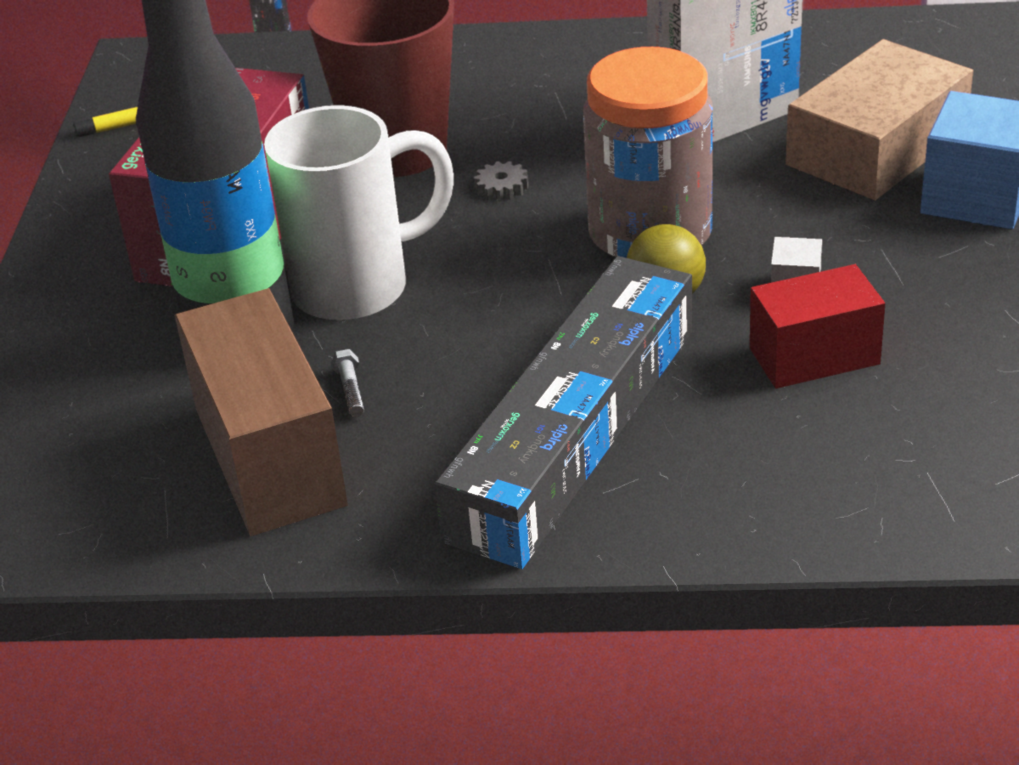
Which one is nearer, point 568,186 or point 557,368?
point 557,368

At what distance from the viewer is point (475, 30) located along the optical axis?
1.244 meters

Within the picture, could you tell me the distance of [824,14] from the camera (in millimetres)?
1229

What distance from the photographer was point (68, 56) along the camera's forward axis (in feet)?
9.998

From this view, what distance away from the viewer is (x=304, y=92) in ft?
3.500

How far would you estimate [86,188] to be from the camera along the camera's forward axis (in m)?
1.119

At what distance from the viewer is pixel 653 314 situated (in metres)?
0.918

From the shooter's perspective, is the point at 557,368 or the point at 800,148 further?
the point at 800,148

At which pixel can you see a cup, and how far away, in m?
(389, 68), 1.047 m

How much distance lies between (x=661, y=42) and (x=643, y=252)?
173 mm

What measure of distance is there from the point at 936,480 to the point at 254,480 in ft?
1.059

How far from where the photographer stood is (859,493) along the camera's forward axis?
0.863m

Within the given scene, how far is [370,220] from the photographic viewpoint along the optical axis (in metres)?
0.965

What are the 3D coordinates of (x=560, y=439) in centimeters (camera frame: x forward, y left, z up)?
(84.8, -2.4, -2.6)

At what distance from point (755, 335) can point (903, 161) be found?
0.619 ft

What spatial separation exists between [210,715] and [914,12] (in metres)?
1.078

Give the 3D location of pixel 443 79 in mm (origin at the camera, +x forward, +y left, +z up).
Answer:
(1078, 39, 180)

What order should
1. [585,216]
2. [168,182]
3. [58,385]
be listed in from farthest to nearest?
1. [585,216]
2. [58,385]
3. [168,182]
